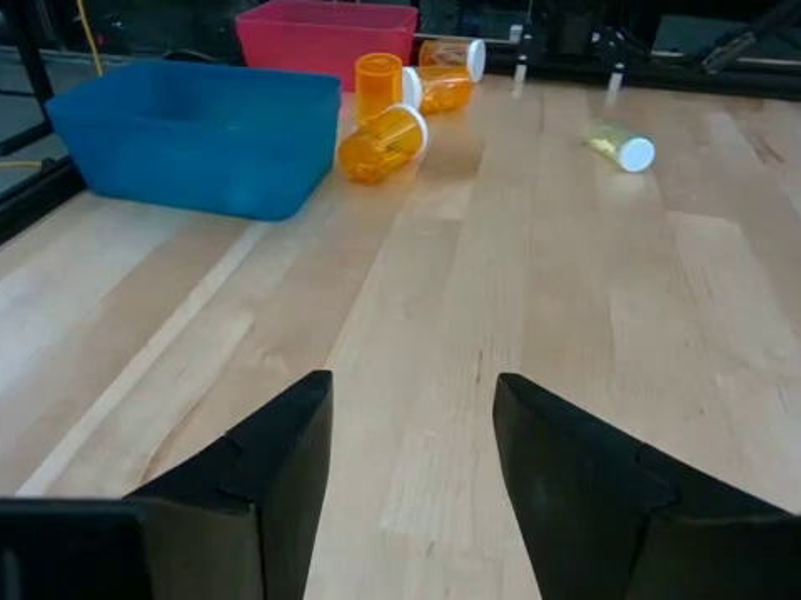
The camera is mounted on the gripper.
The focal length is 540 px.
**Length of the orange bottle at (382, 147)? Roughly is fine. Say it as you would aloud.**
Eighty millimetres

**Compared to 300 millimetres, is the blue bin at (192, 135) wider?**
Nope

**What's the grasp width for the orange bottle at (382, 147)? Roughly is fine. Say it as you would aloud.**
Forty-four millimetres

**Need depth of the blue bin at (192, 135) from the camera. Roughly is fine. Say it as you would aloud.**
Three hundred forty-six millimetres

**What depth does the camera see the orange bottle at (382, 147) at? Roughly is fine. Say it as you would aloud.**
Four hundred seventeen millimetres

